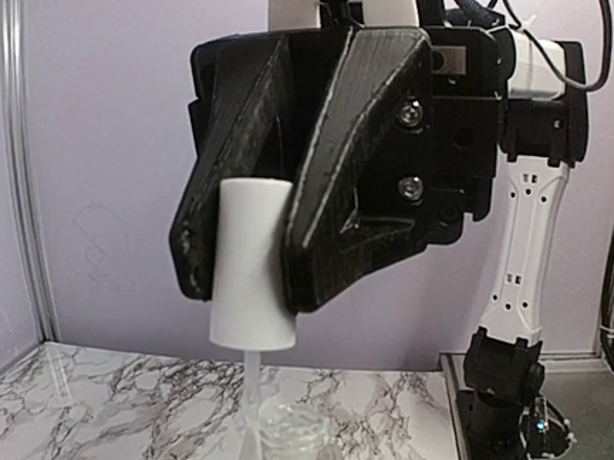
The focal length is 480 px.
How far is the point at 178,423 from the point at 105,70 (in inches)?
21.77

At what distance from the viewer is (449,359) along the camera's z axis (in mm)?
720

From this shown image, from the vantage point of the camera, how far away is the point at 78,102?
0.724 m

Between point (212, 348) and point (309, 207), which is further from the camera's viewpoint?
point (212, 348)

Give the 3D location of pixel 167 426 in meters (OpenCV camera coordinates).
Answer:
(-0.180, 0.253, 0.564)

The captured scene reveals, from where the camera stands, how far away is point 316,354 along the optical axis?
2.538ft

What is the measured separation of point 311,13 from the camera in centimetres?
14.0

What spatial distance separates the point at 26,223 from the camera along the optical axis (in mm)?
773

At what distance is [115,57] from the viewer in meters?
0.697

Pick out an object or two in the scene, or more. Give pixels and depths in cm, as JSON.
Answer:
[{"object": "white cap", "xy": [253, 260], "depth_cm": 8.2}]

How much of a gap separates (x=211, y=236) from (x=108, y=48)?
0.740m

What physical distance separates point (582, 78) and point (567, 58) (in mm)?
24

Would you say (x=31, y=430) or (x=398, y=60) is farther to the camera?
(x=31, y=430)

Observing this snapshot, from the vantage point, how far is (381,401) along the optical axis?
62.0 cm

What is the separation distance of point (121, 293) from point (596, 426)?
777mm

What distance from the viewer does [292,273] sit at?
0.079m

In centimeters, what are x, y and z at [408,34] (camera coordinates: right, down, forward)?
(2.7, -5.1, 11.7)

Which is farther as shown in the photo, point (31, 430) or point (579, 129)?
point (31, 430)
